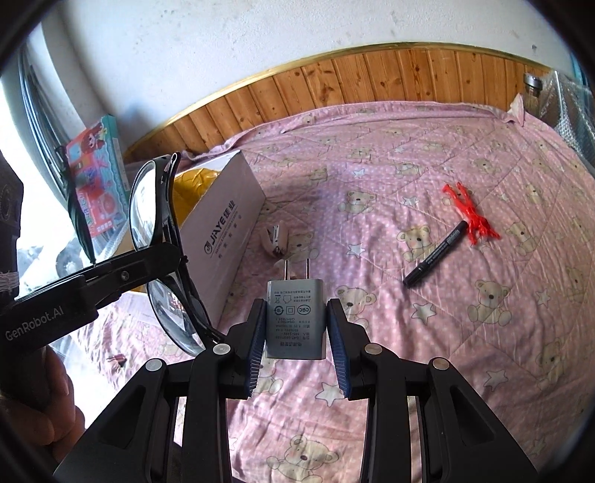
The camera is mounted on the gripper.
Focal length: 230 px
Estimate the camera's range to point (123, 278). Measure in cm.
Close to 9.4 cm.
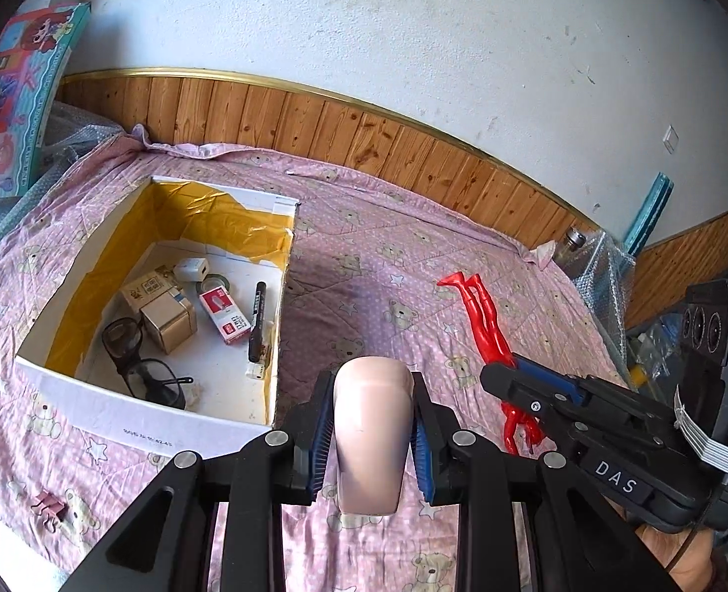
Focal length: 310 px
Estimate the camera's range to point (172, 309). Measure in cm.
Close to 28.6 cm.
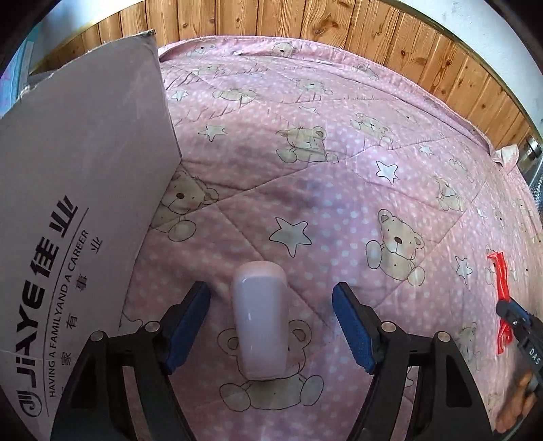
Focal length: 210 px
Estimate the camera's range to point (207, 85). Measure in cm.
Close to 24.3 cm.
